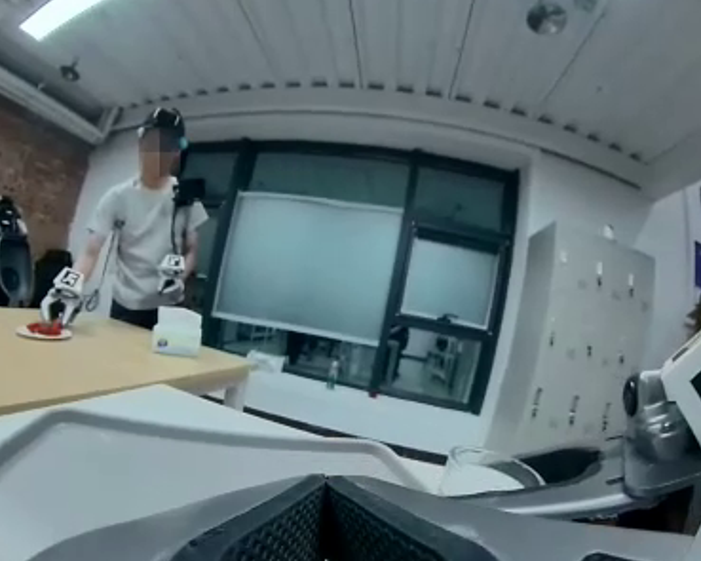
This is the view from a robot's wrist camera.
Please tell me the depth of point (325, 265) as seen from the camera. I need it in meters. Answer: 2.513 m
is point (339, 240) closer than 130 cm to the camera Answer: No
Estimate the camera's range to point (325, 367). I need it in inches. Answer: 94.7 in
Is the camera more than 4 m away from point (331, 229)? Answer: No
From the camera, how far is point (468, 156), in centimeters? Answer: 246.9 cm
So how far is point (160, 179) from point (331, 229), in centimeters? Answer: 165.4 cm
